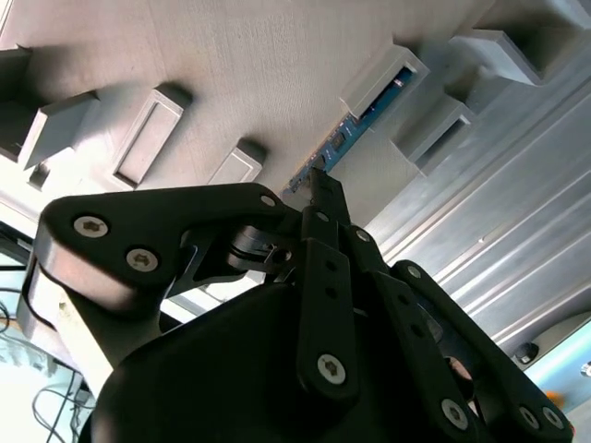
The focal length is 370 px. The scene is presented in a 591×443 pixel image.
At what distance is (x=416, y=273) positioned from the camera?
0.122 m

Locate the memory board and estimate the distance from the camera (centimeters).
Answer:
(355, 129), 16.9 centimeters

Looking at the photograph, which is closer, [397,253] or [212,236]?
[212,236]

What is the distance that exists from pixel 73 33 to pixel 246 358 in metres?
0.181

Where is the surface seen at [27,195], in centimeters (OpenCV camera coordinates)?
(-16.3, -1.4, 22.0)

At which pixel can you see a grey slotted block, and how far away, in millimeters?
(383,78), 157 millimeters

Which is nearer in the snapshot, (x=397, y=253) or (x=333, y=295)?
(x=333, y=295)

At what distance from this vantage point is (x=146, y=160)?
0.192 metres

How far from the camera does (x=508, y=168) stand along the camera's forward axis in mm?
206

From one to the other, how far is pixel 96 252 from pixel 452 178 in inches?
7.57

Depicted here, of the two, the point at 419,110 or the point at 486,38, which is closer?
the point at 486,38

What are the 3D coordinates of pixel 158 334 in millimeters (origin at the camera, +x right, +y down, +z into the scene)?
(-28, 24, 74)

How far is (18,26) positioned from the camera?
0.559 feet

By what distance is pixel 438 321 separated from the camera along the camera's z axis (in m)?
0.107

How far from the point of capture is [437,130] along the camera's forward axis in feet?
0.550

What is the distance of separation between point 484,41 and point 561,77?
6.8cm

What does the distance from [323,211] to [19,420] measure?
186.5 cm

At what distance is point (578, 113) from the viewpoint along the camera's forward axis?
190 millimetres

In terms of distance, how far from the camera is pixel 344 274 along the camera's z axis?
9.5 cm
